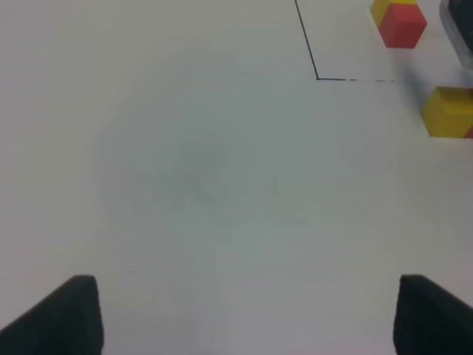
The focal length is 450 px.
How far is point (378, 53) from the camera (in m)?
0.585
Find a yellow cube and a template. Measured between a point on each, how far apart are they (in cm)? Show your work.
Yellow cube: pixel (448, 110), depth ≈ 47.8 cm
Template: pixel (346, 44), depth ≈ 58.8 cm
Difference in the image plane ≈ 13.1 cm
Depth difference = 58.8 - 47.8 = 11.0 cm
Distance = √(difference in the image plane² + depth difference²) = √(13.1² + 11.0²) = 17.1 cm
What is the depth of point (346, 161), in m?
0.466
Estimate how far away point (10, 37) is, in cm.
51.7
